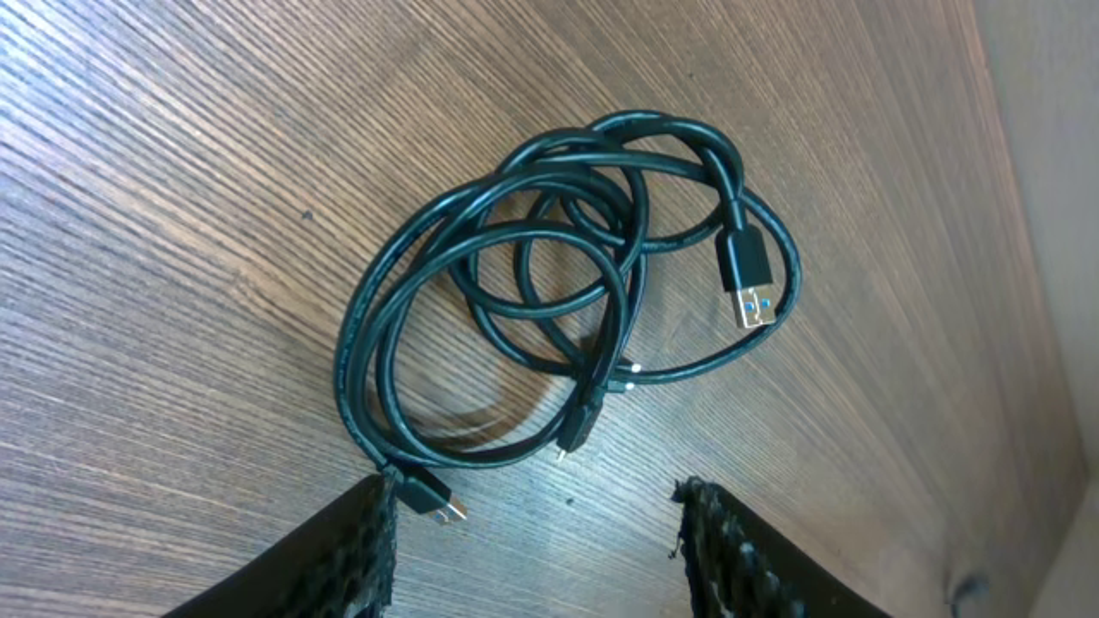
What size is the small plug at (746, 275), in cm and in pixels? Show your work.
Real size: about 3.0 cm
Edge pixels: (736, 231), (758, 324)
Apparent size = sqrt((758 - 736)^2 + (324 - 231)^2) = 96 px
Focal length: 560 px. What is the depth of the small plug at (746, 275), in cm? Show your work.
Depth = focal length * real size / apparent size = 560 * 3.0 / 96 = 17.5 cm
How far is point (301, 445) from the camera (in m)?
0.18
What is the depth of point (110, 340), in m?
0.15
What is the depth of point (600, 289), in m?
0.19
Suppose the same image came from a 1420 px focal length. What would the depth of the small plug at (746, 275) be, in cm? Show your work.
Depth = focal length * real size / apparent size = 1420 * 3.0 / 96 = 44.4 cm
